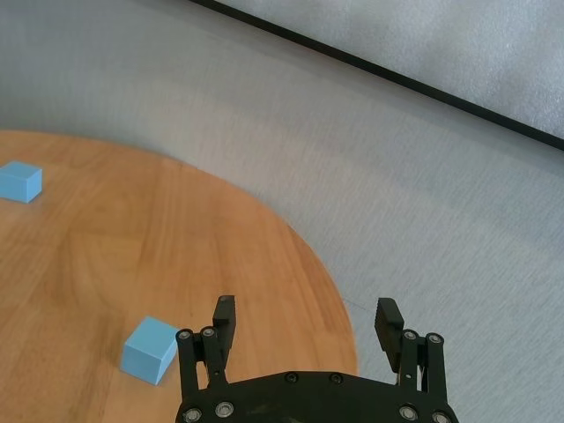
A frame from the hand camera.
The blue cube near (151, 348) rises 0.03 m from the table.
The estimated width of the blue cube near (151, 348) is 0.03 m.
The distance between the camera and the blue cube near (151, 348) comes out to 0.25 m.
